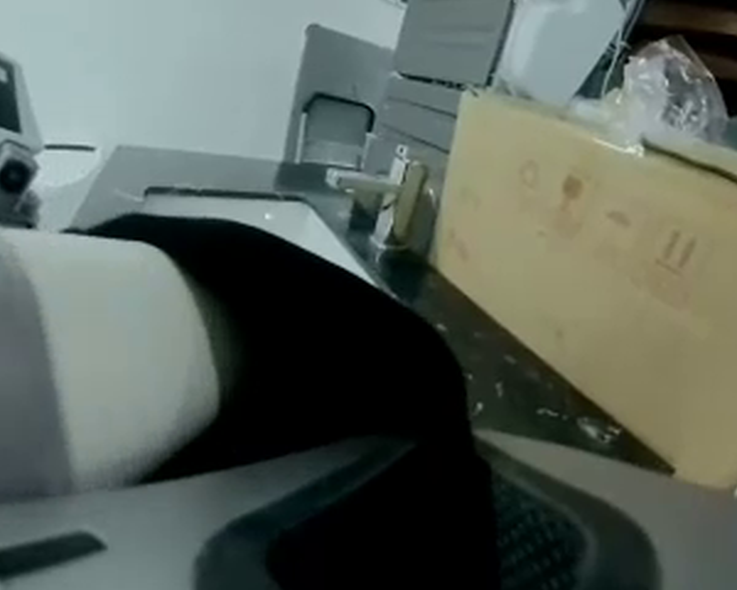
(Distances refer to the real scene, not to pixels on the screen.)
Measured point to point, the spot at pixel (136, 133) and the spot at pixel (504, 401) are 244.6 cm apart.
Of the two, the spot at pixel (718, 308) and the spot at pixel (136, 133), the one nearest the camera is the spot at pixel (718, 308).
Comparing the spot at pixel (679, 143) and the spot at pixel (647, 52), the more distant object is the spot at pixel (647, 52).
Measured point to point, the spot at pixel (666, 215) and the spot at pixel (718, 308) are 8.9 cm apart.
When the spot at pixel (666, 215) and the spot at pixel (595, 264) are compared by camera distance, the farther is the spot at pixel (595, 264).
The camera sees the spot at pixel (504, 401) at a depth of 34.2 cm.
